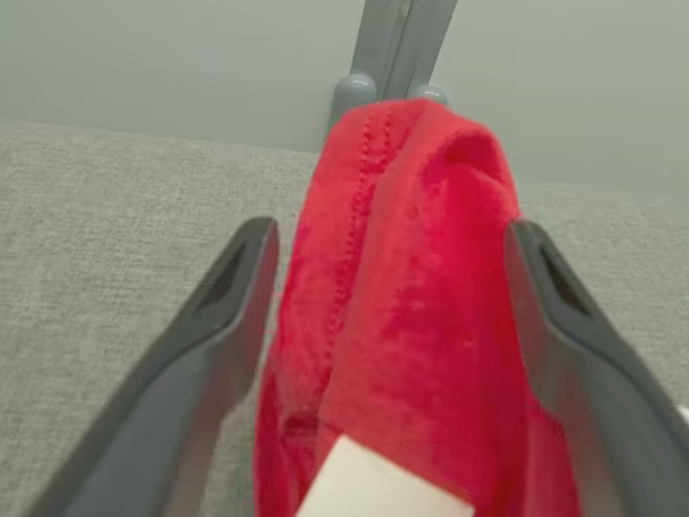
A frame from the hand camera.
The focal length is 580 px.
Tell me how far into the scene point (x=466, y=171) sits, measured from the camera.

It's 122 millimetres away.

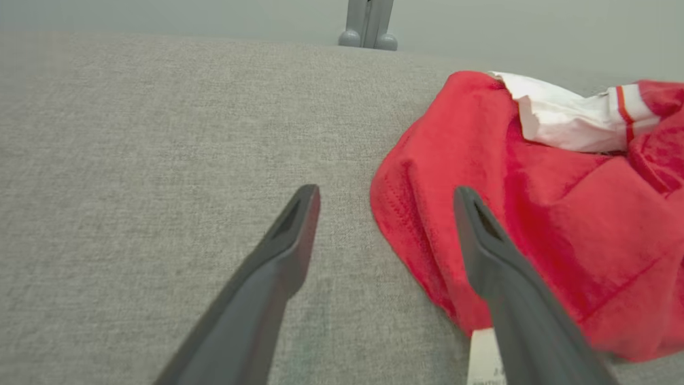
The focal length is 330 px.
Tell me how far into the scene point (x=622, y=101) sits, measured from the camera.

It's 153 millimetres away.

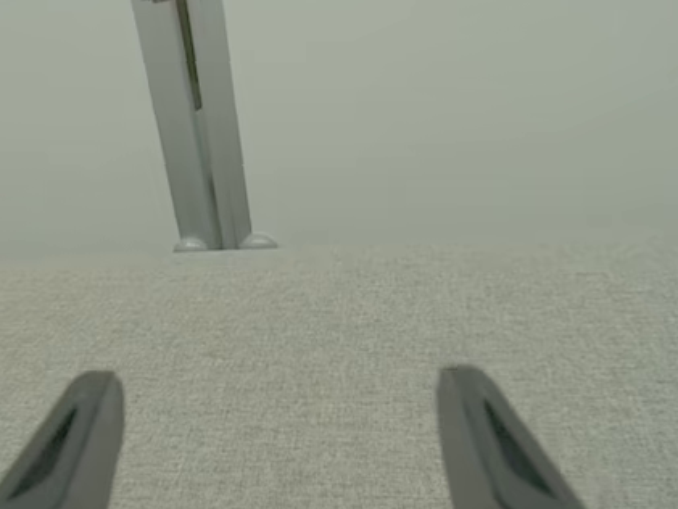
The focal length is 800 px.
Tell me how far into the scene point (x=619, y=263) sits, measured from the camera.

It's 409 millimetres away.

